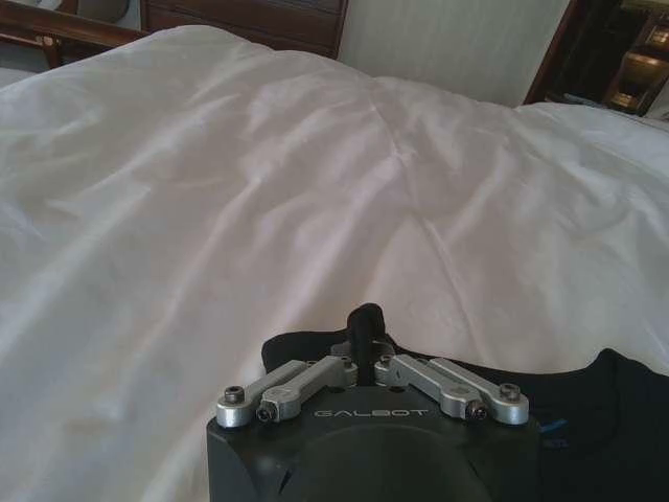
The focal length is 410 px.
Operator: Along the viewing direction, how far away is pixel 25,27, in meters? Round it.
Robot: 1.08 meters
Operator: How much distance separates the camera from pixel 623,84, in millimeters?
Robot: 1983 millimeters
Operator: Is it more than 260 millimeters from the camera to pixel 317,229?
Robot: Yes
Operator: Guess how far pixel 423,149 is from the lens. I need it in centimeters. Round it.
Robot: 64 centimeters
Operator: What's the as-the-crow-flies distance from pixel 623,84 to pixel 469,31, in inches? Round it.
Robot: 52 inches
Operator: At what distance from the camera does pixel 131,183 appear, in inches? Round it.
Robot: 14 inches
